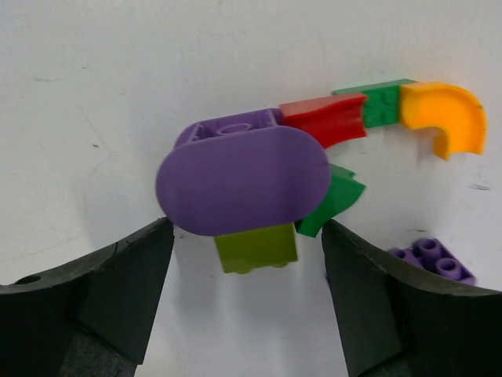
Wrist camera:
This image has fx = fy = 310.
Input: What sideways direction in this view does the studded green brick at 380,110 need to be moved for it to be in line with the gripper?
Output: left
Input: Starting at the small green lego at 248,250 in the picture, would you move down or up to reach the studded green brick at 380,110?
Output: up
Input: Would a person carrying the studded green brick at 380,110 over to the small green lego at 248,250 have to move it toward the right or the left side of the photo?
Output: left
